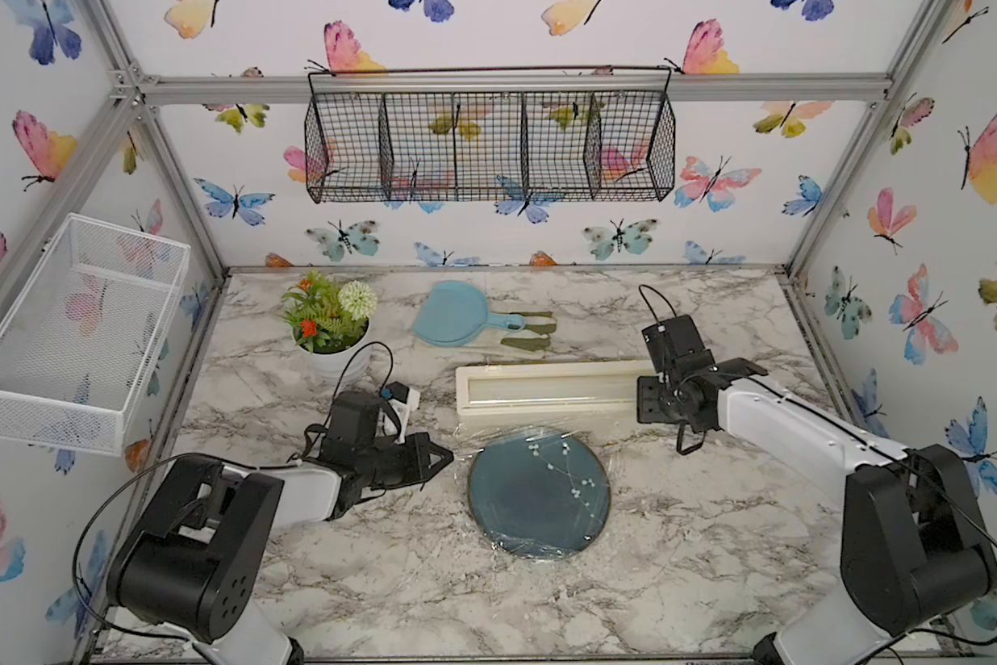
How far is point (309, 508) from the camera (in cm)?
63.8
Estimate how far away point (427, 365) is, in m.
1.092
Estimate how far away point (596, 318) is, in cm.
115.5
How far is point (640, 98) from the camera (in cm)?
94.4
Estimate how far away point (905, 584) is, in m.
0.455
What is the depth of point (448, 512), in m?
0.914
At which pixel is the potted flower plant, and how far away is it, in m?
(331, 324), 0.904 m
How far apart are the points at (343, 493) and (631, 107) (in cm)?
71.5
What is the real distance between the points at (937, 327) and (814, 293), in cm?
33.8
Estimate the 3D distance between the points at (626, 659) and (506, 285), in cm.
68.1
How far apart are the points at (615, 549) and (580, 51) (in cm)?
73.5
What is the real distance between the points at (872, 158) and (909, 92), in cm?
12.1
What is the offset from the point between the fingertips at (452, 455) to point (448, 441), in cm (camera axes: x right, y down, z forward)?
-0.8, -1.0, 6.6
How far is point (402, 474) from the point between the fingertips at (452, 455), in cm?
11.2
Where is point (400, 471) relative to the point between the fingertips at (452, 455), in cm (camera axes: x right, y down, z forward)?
-6.6, 0.2, -9.6
